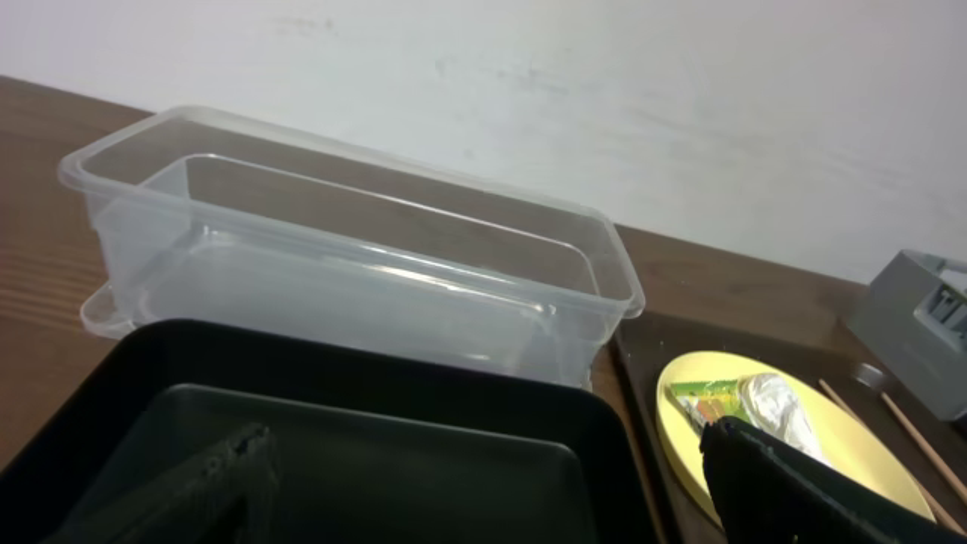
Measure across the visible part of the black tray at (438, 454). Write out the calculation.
Actual size: about 27.1 cm
Edges: (41, 432), (623, 432)
Size in pixels = 623 - 41 = 582 px
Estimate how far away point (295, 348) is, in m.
0.268
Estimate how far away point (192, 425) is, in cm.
25.3
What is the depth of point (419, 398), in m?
0.287
